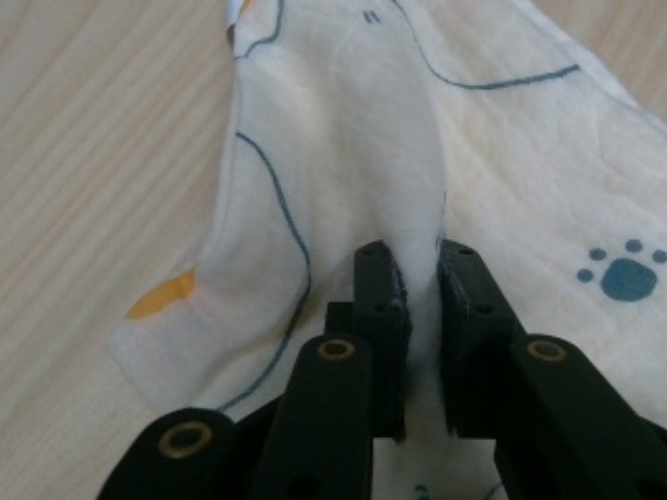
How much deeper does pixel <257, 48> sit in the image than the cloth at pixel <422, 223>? Around 21 millimetres.
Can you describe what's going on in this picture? A black two-fingered gripper reaches in from the bottom of the view, with a fold of pale fabric between its fingers. The fabric is off-white with blue line drawings, a paw print and a bit of orange-yellow, and it lies on a light wood-grain surface.
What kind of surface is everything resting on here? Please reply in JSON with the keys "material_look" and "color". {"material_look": "wood grain", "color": "light beige"}
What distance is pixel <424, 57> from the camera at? Around 108 millimetres.
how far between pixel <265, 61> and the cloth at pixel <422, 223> Around 58 millimetres.
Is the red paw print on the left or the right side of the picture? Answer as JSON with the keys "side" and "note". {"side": "right", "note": "The paw print is blue, not red."}
